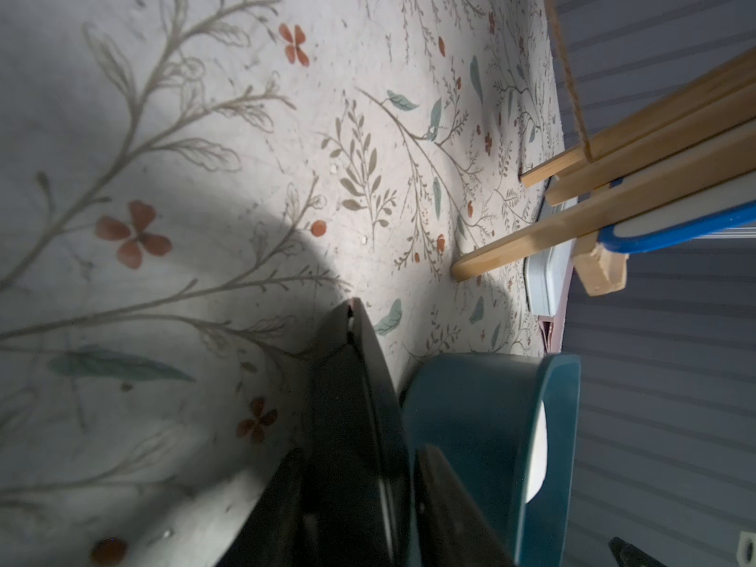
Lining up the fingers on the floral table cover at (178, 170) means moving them 4.5cm left and 7.6cm up.
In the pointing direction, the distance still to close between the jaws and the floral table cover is 2.1cm.
